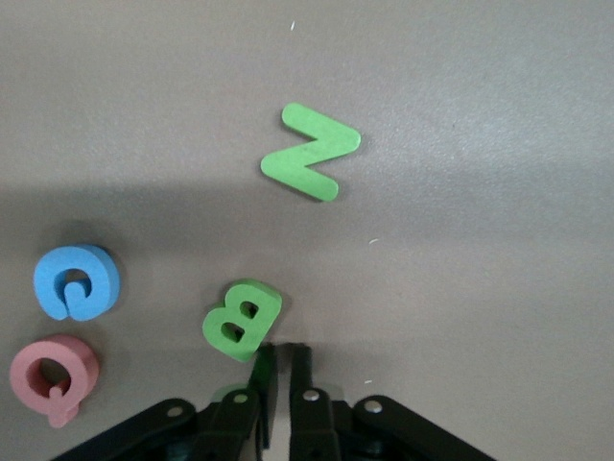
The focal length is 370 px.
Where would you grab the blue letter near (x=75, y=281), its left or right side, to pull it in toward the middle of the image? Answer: right
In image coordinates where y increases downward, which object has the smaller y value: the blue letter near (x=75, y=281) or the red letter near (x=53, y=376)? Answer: the blue letter
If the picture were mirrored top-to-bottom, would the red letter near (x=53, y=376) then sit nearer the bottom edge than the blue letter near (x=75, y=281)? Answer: no
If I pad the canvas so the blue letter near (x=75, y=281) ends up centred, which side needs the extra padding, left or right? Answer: left
